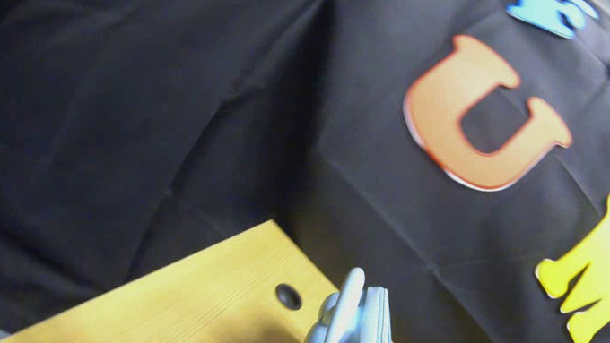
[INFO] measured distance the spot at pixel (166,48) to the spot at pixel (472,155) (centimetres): 60
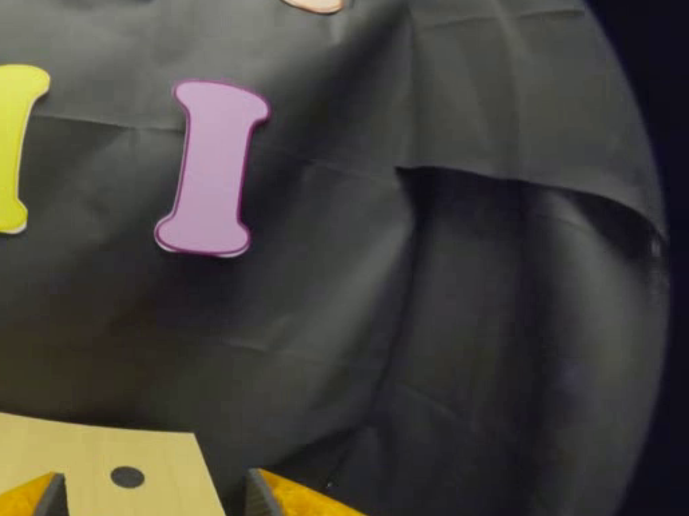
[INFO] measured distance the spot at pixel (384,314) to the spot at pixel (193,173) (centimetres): 49
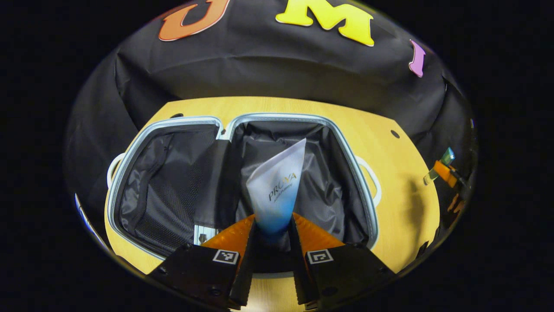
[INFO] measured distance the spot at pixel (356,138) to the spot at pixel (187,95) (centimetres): 62
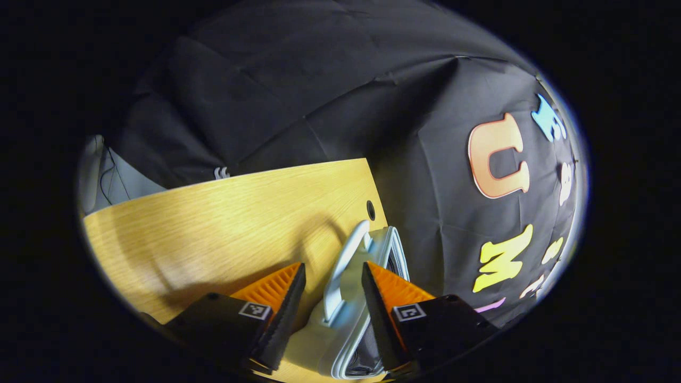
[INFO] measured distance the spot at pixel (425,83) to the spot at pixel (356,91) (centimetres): 23
